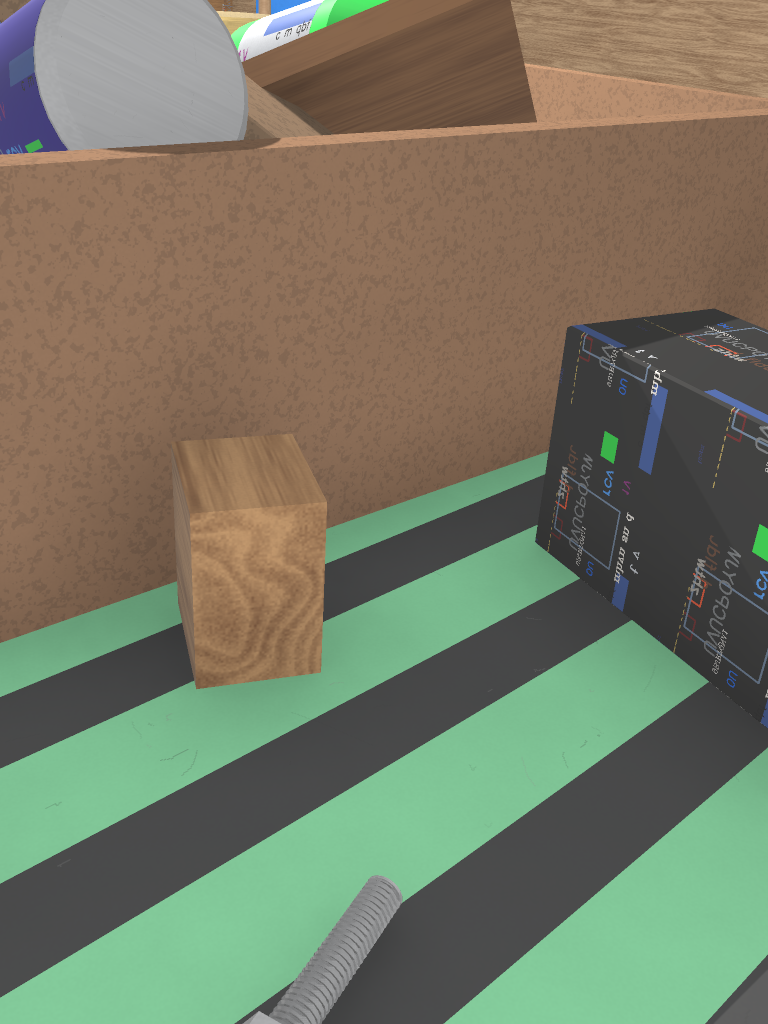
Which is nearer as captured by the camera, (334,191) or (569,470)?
(334,191)

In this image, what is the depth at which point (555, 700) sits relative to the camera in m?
0.26

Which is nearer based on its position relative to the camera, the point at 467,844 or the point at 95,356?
the point at 467,844

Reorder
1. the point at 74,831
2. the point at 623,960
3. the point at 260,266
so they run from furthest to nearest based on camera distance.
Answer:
the point at 260,266
the point at 74,831
the point at 623,960

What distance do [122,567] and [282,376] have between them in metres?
0.07

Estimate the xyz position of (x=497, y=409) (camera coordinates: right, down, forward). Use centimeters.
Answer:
(4.1, -3.7, 36.5)

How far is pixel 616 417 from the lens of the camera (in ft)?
0.93

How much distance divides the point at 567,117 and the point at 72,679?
412 millimetres

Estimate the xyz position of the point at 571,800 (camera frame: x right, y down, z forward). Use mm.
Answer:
(42, 65, 229)

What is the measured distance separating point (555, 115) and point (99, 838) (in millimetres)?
455

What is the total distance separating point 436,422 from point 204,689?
0.13 meters

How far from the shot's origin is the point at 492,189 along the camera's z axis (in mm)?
319

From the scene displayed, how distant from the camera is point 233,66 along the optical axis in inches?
11.76

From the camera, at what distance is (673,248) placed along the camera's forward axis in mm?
396

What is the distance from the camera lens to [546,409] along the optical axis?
38.4cm

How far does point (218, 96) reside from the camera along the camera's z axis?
0.30m

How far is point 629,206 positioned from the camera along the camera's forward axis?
1.206ft

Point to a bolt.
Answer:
(337,956)
